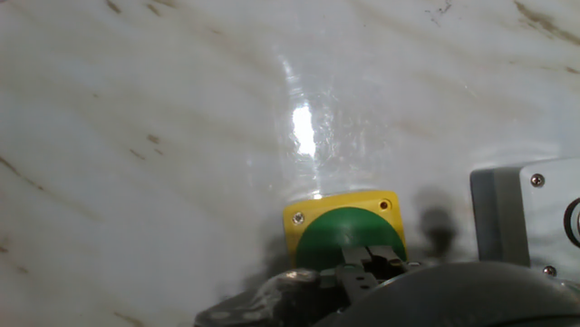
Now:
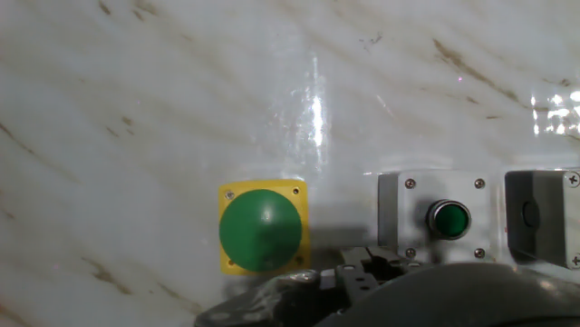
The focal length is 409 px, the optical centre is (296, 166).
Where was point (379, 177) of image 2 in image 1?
[471, 176]
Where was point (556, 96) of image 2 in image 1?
out of view
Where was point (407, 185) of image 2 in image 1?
[533, 183]
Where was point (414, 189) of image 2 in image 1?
[543, 187]
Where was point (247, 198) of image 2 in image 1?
[329, 220]
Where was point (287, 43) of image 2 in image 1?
[338, 24]
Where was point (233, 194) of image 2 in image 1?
[303, 217]
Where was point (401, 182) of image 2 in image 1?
[524, 179]
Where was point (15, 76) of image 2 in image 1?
[12, 99]
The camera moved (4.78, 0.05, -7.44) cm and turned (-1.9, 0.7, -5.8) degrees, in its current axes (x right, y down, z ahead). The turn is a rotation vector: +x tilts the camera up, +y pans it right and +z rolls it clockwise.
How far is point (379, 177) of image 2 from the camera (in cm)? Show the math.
Same point in image 1: (471, 176)
Lens distortion: small
With the camera's turn undone = (471, 176) rotated by (1.9, -0.7, 5.8) degrees = (464, 180)
Disparity in x = 464 - 379 = 85 px
Pixels from centre = 464 - 296 = 168 px
Depth = (focal length · move right - pixels from centre · move ahead) / disparity = (409 · 4.78 - 168 · (-7.44)) / 85 = (1955.02 - (-1249.92)) / 85 = 3204.94 / 85 = 37.7 cm
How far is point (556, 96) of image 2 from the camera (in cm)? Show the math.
Same point in image 1: out of view, so can't triangulate
Depth ≈ 38.8 cm
